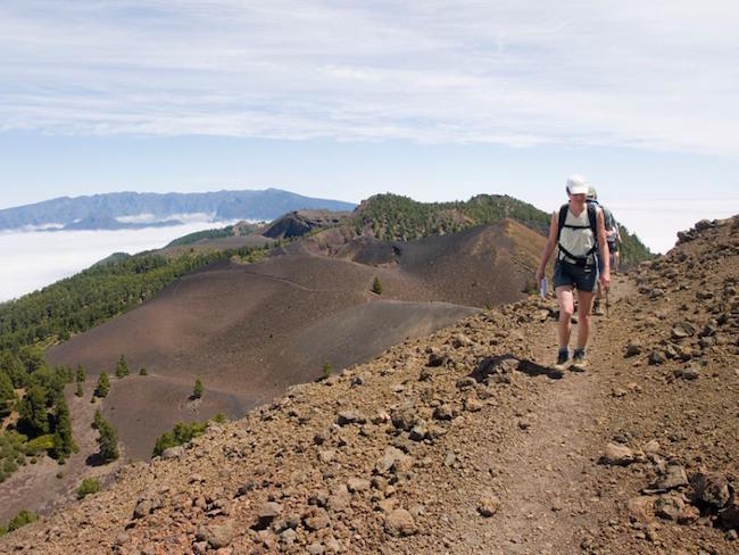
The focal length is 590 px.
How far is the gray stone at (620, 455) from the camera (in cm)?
616.8
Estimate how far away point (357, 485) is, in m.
6.238
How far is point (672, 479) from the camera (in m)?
5.586
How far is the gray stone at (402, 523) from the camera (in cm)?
561.3
